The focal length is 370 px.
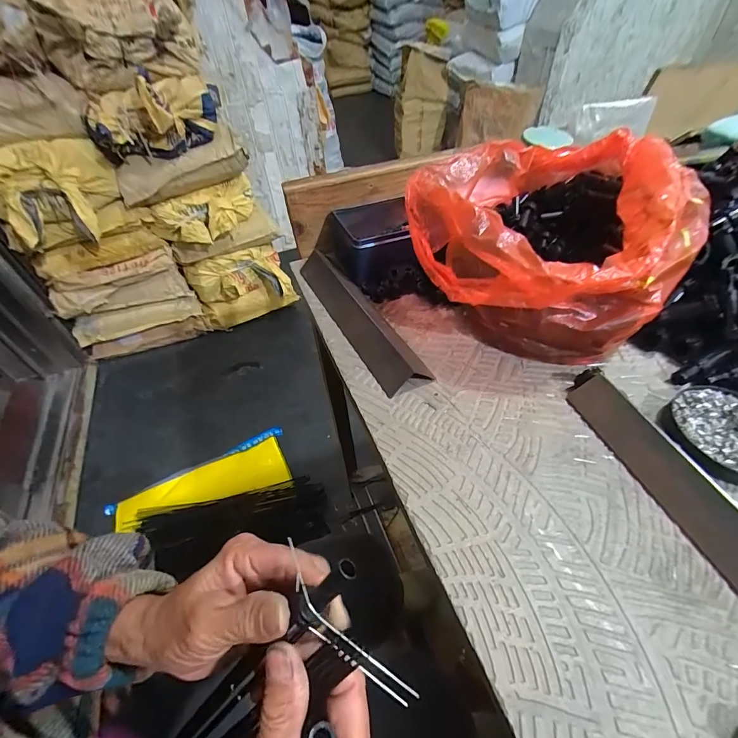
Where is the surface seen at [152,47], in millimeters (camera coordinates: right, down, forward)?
(-666, -990, 1126)

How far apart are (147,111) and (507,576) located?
4.889 feet

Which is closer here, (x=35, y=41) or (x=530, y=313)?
(x=530, y=313)

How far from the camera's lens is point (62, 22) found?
3.053ft

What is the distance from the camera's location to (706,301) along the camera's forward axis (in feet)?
1.114

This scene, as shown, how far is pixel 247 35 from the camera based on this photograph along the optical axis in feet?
5.285

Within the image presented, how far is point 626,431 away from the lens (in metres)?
0.291

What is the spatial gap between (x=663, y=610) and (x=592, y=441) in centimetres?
11.8

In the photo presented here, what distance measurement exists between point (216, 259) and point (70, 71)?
0.672 meters

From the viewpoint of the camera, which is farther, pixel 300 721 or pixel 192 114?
pixel 192 114

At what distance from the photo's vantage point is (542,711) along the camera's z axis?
0.194 metres

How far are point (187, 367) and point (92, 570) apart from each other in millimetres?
1431

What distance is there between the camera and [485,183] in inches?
18.72

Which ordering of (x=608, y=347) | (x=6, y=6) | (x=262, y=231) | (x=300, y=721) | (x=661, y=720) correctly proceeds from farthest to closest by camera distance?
(x=262, y=231)
(x=6, y=6)
(x=608, y=347)
(x=661, y=720)
(x=300, y=721)

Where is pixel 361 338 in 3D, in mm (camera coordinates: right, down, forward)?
(-8, -31, 382)

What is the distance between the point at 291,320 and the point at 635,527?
5.531 feet

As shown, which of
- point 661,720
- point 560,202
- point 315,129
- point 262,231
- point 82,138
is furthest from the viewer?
point 315,129

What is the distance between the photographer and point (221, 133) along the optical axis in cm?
130.4

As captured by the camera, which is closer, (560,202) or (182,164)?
(560,202)

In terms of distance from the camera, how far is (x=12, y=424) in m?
1.462

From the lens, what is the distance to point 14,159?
1.122 metres

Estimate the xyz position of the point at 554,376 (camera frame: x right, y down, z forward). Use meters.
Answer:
(0.178, 0.007, 0.352)

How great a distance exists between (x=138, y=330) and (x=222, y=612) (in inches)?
67.21
